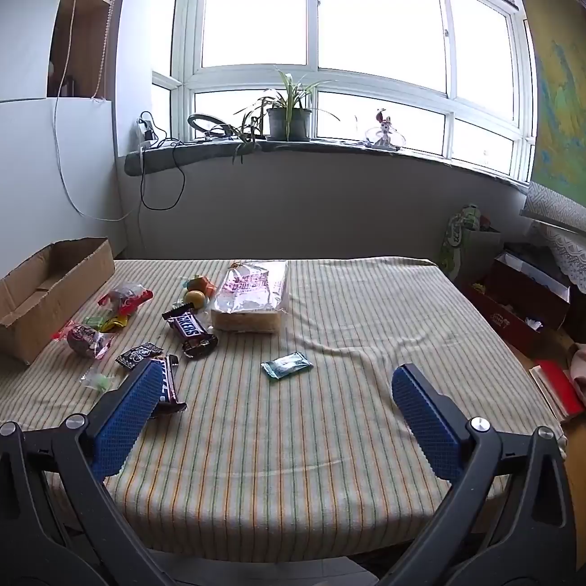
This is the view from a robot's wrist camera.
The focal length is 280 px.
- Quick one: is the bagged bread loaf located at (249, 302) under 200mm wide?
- Yep
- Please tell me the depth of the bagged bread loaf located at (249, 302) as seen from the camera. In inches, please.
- Roughly 12.2in
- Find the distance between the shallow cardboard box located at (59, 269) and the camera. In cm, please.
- Roughly 43.5cm
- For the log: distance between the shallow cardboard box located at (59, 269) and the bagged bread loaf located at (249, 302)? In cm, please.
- Roughly 42.7cm
